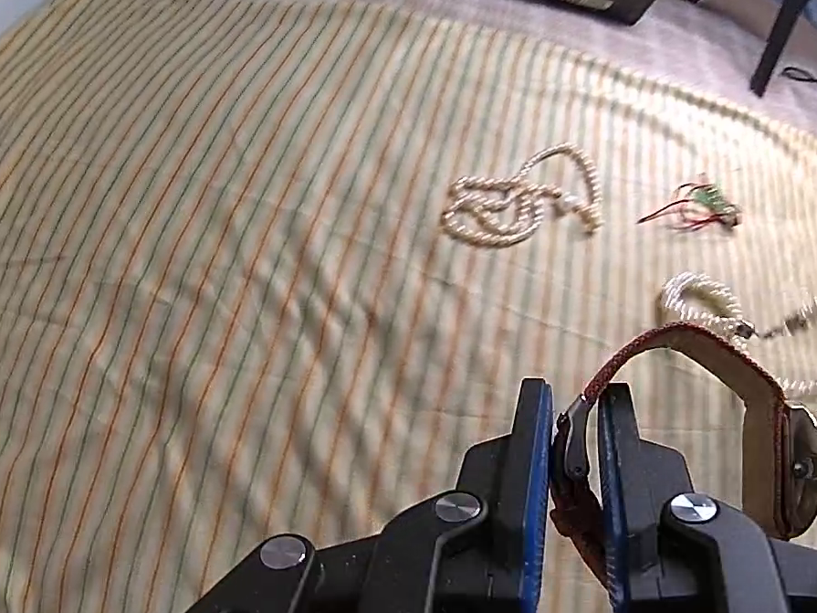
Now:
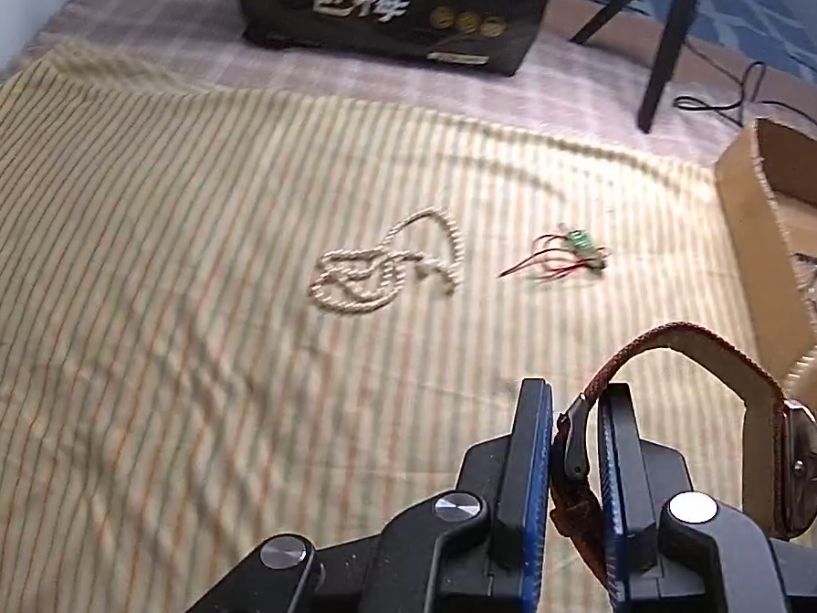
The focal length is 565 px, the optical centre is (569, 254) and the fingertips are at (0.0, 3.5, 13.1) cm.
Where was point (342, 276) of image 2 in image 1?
[477, 206]
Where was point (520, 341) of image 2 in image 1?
[659, 292]
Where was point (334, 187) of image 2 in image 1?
[464, 113]
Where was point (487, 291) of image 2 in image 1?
[626, 237]
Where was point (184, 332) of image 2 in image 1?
[294, 254]
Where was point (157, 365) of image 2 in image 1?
[259, 290]
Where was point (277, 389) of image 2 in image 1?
[403, 324]
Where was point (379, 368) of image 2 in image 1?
[517, 308]
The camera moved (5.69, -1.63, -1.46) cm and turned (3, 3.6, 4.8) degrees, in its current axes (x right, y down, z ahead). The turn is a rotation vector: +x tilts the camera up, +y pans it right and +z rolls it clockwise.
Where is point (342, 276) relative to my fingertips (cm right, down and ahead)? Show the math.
Same point in image 1: (477, 206)
Lens distortion: too large to triangulate
Depth by eye ≈ 27.9 cm
Right of the camera ≈ -11.9 cm
Down from the camera ≈ 1.1 cm
From the fingertips = (right, down, depth) - fingertips = (-11.9, 1.1, 27.9) - (0.0, 3.5, 13.1) = (-11.9, -2.4, 14.8) cm
Is that point where the fingertips would close? no
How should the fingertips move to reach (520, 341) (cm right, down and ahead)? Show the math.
Same point in image 1: (659, 292)
Lens distortion: small
Corrected for the turn = (659, 292) rotated by (-3, -3.6, -4.8) degrees = (627, 315)
Parallax in x = 627 - 520 = 107 px
Pixels from centre = 627 - 569 = 58 px
Depth = (focal length · move right - pixels from centre · move ahead) / parallax = (565 · 5.69 - 58 · (-1.46)) / 107 = (3214.85 - (-84.68)) / 107 = 3299.53 / 107 = 30.8 cm
Right of the camera = (x - centre x) · depth / focal length = (520 - 569) · 30.8 / 565 = -2.7 cm
Down from the camera = (y - centre y) · depth / focal length = (341 - 254) · 30.8 / 565 = 4.7 cm
From the fingertips = (right, down, depth) - fingertips = (-2.7, 4.7, 30.8) - (0.0, 3.5, 13.1) = (-2.7, 1.2, 17.7) cm
Is that point where the fingertips would close? no
